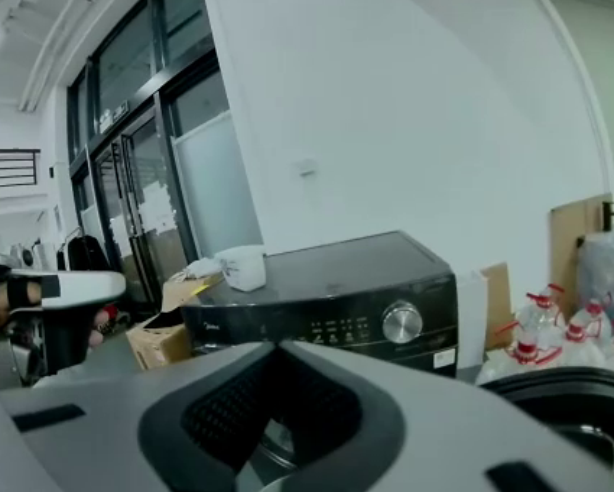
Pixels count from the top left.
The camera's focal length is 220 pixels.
1. Tell me: the black machine at <334, 294> or the white container at <241, 269>, which is nearer the camera?
Going with the black machine.
2. Work out how far the spot at <320, 225> is from the camera's viewpoint.
1242 millimetres or so.
3. Which one is deeper in the image, the spot at <172, 204> or the spot at <330, 130>?
the spot at <172, 204>
4. Estimate the distance from the camera to the spot at <425, 240>.
1116 millimetres from the camera.
5. Please estimate how far the black machine at <334, 294> lies from the white container at <241, 269>.
Looks like 217 millimetres.
